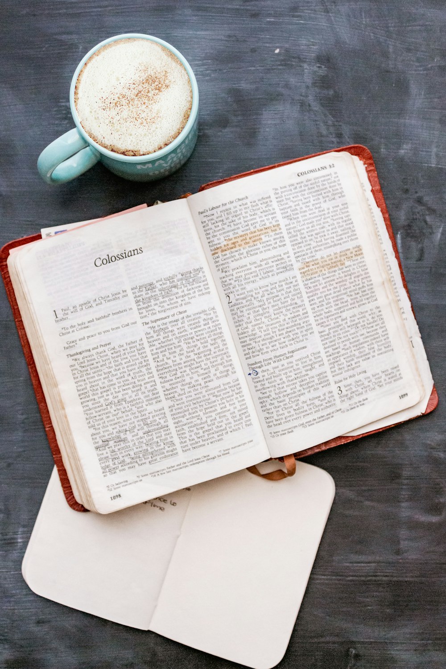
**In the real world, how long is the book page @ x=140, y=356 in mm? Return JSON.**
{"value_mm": 217}

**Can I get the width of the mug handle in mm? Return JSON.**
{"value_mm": 41}

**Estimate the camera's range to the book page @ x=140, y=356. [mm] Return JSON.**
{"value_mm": 516}

